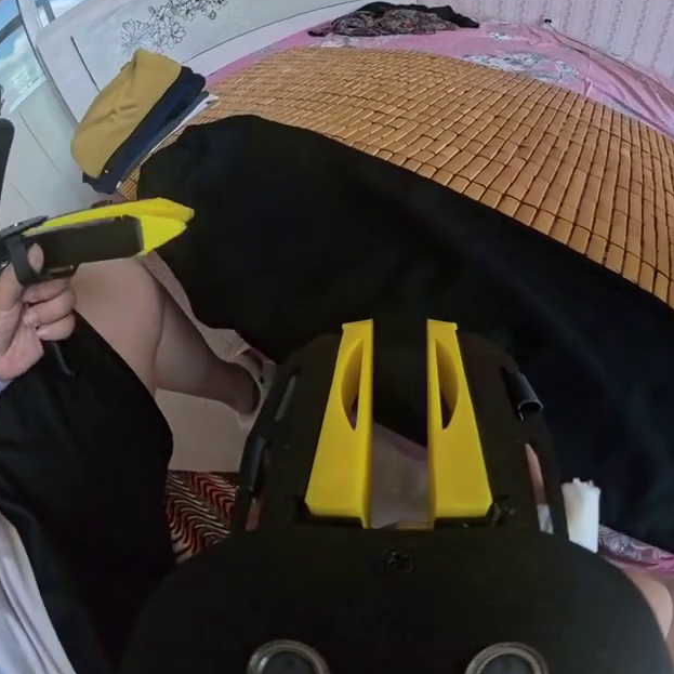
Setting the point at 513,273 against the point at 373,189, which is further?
the point at 373,189

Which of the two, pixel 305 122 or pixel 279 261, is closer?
pixel 279 261

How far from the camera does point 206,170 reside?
1.436ft

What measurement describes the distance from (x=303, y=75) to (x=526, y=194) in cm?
75.2

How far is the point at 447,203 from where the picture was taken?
333 mm

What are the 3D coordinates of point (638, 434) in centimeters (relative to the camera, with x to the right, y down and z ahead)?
(27.0, 9.7, 17.8)

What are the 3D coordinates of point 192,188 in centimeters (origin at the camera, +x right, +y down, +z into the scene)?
(-23.9, -22.5, 42.7)

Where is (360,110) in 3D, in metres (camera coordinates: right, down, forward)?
(0.027, -0.447, 0.504)

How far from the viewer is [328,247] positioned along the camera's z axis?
13.23 inches

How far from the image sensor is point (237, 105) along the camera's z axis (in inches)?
25.69

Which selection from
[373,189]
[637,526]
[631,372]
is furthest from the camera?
[373,189]

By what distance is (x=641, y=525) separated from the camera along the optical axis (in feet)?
0.487

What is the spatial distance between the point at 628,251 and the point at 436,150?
32.3 cm

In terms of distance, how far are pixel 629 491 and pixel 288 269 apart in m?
0.414

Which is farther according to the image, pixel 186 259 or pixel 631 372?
pixel 186 259

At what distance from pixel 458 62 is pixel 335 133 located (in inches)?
22.01

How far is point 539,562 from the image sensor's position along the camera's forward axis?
0.038 metres

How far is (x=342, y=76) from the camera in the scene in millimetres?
626

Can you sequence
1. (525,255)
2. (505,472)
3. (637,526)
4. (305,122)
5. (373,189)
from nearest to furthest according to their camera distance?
(505,472), (637,526), (525,255), (373,189), (305,122)

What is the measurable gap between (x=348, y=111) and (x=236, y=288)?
17.37 inches

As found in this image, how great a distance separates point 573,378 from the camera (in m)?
0.218

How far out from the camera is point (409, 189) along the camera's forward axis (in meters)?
0.350

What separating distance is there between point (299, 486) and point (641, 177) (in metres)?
0.654
